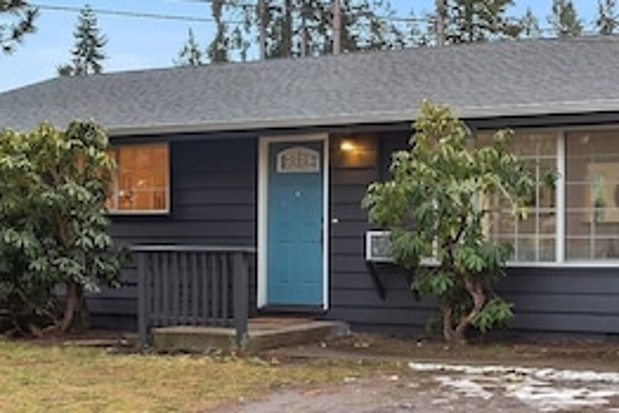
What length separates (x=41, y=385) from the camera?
28.5 ft

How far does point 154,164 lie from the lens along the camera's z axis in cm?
1311

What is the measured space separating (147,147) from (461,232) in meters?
4.78

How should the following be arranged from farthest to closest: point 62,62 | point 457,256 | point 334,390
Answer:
point 62,62 > point 457,256 > point 334,390

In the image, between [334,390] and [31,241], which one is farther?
[31,241]

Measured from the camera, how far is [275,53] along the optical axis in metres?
30.9

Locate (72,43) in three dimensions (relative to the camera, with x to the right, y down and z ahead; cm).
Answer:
(-813, -569, 3940)

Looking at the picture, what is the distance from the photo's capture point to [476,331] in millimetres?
10580

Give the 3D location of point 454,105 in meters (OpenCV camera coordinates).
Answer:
(1.45, -1.01, 10.70)

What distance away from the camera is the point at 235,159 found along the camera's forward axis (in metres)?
12.5

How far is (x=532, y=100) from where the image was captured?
10.2 m

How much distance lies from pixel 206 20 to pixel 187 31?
9759mm

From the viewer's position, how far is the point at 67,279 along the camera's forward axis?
11.8 meters

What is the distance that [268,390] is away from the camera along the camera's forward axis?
8.16 metres

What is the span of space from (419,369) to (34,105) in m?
8.70

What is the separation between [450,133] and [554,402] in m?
3.42

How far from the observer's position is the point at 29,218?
11.6 m

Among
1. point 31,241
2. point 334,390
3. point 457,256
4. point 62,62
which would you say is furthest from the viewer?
point 62,62

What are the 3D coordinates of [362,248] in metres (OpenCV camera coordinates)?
(0.57, 0.45, 11.44)

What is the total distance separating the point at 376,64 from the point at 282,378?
6.36 m

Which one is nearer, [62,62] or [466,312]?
[466,312]

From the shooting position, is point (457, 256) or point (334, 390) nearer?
point (334, 390)

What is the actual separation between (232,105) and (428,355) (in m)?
4.48
